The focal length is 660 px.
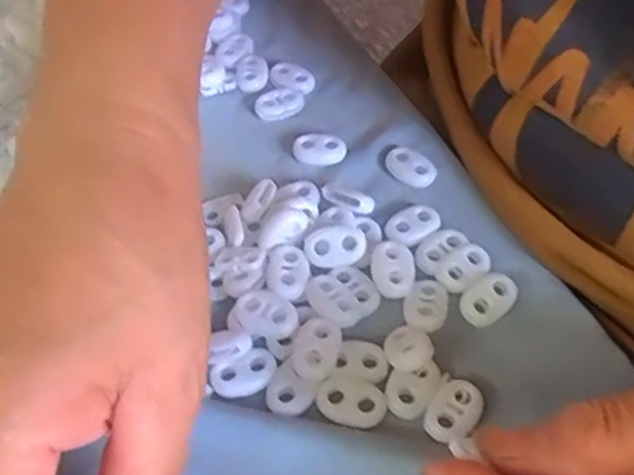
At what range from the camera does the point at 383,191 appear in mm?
268

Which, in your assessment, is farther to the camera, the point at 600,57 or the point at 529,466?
the point at 600,57

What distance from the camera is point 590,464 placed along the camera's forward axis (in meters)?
0.15

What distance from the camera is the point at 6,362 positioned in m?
0.14

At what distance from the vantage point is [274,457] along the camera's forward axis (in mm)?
203

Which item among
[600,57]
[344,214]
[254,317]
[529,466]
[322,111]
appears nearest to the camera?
[529,466]

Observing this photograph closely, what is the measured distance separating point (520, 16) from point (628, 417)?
124mm

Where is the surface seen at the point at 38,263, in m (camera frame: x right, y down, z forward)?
(-0.062, 0.006, 0.147)

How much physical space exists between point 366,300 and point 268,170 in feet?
0.26

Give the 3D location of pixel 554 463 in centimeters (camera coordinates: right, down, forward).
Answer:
(5.5, 5.2, 15.1)

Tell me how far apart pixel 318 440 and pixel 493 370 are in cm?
6.5

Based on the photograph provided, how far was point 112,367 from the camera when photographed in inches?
5.96

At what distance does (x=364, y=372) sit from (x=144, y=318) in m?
0.09

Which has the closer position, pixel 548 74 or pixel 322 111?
pixel 548 74

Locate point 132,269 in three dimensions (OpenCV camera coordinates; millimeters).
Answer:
(-44, 8, 156)

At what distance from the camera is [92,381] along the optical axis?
0.485 feet

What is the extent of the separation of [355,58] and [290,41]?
0.112 ft

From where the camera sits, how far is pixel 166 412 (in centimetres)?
16.3

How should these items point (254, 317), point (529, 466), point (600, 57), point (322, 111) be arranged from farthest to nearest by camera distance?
point (322, 111) → point (254, 317) → point (600, 57) → point (529, 466)

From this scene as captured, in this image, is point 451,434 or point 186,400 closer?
point 186,400

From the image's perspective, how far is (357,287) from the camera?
236 millimetres

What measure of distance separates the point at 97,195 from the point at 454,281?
0.434 ft

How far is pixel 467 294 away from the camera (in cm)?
23.6
